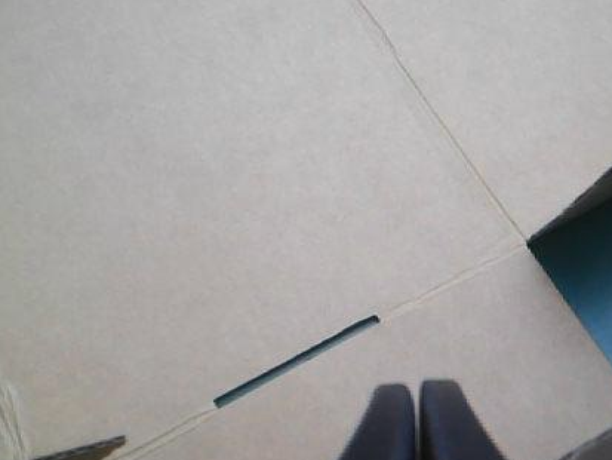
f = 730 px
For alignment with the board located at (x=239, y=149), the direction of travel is left.
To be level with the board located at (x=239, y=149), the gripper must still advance 0.164 metres.
